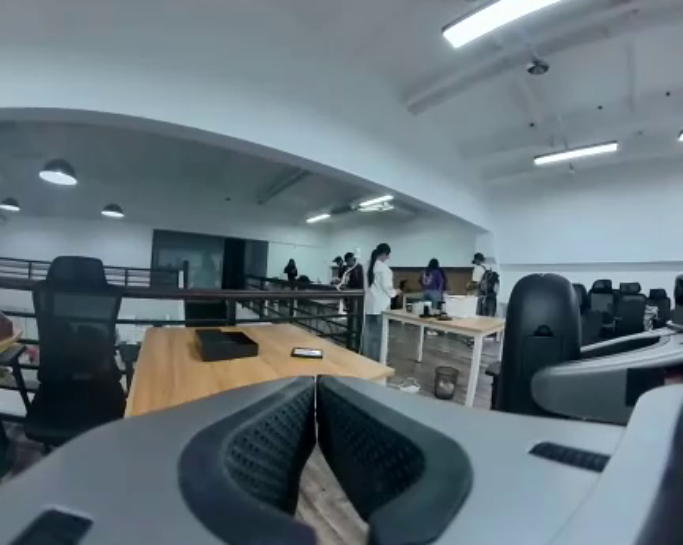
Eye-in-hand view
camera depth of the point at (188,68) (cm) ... 129.7
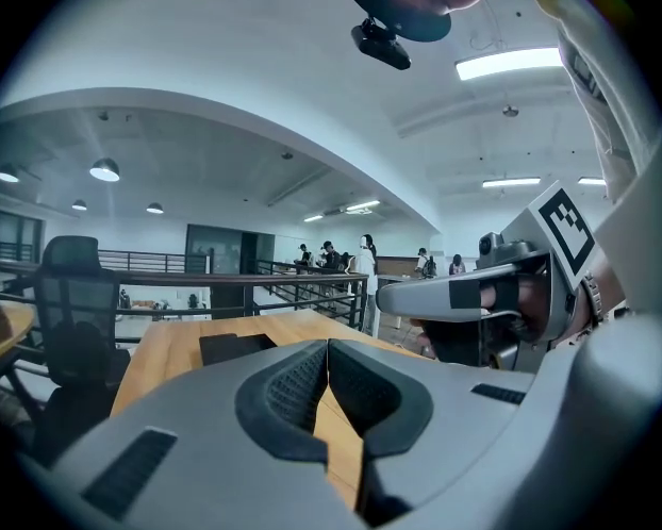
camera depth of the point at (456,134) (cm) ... 186.6
